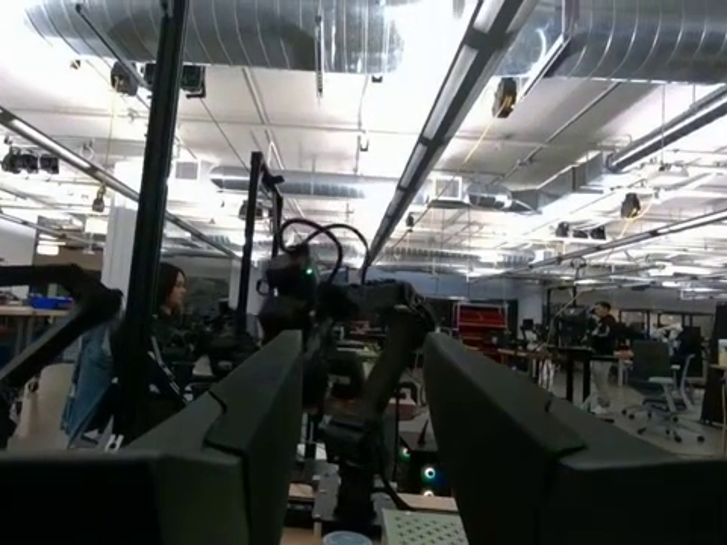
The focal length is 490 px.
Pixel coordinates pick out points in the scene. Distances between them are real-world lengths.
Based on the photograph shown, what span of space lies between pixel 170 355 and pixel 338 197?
3.345m

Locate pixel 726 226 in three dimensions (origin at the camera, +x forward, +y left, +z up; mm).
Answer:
(5193, -3621, 465)

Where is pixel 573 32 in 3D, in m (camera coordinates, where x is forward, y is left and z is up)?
(2.210, -0.914, 1.053)

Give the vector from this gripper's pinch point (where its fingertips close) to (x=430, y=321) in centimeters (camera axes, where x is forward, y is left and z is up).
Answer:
(76.7, -11.5, -6.8)

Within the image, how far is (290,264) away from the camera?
24.07 inches

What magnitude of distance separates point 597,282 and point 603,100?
8.483ft

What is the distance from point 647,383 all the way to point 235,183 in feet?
16.011

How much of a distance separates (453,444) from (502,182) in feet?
18.049

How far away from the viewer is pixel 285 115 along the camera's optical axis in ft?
12.885

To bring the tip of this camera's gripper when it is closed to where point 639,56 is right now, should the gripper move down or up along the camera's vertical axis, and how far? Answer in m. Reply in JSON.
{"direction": "up", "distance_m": 1.021}

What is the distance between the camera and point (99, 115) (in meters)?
3.932

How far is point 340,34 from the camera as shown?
2336mm

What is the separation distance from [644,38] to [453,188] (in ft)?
9.889

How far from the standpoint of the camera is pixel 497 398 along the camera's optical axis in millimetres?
75

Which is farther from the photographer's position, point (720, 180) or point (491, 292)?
point (491, 292)

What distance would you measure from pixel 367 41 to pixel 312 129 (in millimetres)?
1831

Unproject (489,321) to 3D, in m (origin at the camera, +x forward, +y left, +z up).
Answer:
(5.502, -1.369, -0.535)

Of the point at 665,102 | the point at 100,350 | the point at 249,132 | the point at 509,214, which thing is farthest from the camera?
the point at 509,214

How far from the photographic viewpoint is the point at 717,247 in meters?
5.323

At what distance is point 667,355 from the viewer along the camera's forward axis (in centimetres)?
538.5

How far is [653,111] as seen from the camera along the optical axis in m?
3.733

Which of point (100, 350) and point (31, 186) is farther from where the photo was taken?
point (31, 186)

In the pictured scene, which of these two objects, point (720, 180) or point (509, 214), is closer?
point (720, 180)

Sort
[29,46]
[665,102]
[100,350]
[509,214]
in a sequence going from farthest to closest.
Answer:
[509,214] > [665,102] > [29,46] > [100,350]

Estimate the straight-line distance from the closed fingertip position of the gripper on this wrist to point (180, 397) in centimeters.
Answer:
70.9

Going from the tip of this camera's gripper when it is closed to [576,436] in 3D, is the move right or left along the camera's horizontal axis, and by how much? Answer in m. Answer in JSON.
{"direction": "right", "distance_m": 0.025}

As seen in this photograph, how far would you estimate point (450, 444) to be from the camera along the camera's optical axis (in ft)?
0.305
